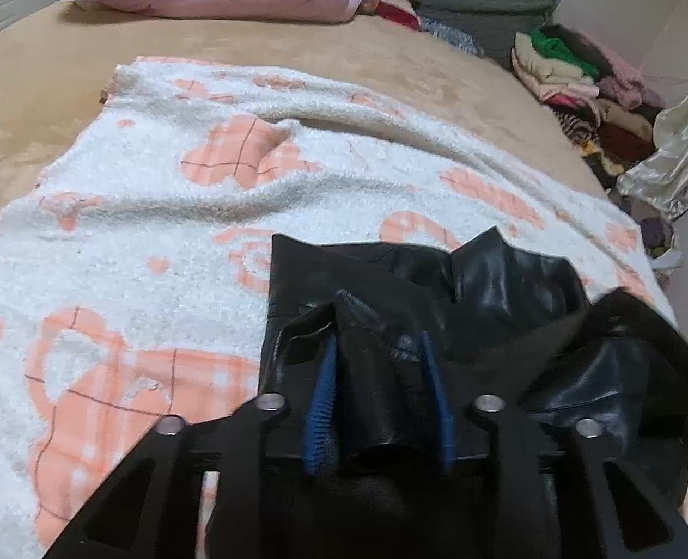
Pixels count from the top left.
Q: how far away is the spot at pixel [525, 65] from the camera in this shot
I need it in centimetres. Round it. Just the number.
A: 127
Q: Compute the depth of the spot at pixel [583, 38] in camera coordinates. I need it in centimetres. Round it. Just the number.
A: 111
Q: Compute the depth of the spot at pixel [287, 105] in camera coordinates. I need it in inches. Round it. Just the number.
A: 13
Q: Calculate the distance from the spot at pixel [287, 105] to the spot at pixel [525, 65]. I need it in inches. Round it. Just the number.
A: 64
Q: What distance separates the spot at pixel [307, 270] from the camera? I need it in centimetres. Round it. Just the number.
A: 21
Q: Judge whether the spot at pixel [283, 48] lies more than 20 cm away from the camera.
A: Yes
